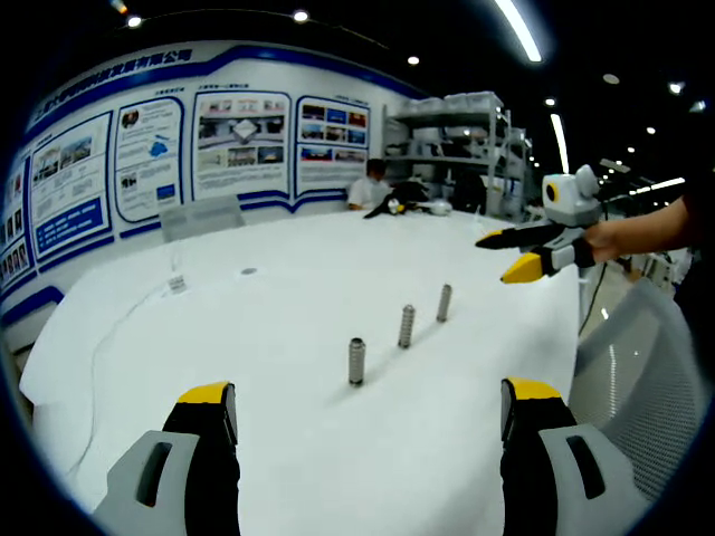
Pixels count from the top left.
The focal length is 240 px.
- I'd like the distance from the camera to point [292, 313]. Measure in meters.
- 0.350 meters.
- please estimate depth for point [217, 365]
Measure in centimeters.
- 23.0 centimeters.
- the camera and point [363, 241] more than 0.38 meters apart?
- Yes.
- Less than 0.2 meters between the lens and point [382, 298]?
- No.
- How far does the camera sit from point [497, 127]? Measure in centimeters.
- 211.0 centimeters.
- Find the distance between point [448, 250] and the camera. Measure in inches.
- 26.8 inches.
